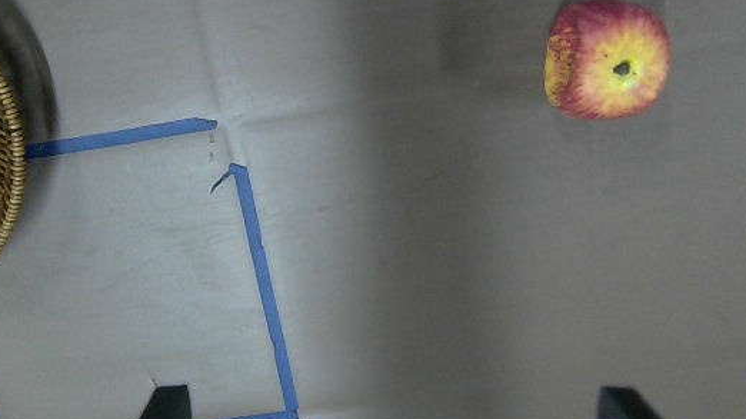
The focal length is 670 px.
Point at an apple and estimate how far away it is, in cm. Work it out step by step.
Position in the image: (609, 45)
Endpoints: (546, 58), (669, 58)
Apparent size = 669 − 546 = 123 px
Real size ≈ 6.9 cm
Depth = focal length × real size / apparent size = 670 × 6.9 / 123 = 37.6 cm
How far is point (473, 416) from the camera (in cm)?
51.8
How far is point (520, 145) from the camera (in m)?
0.44
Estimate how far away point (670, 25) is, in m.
0.41
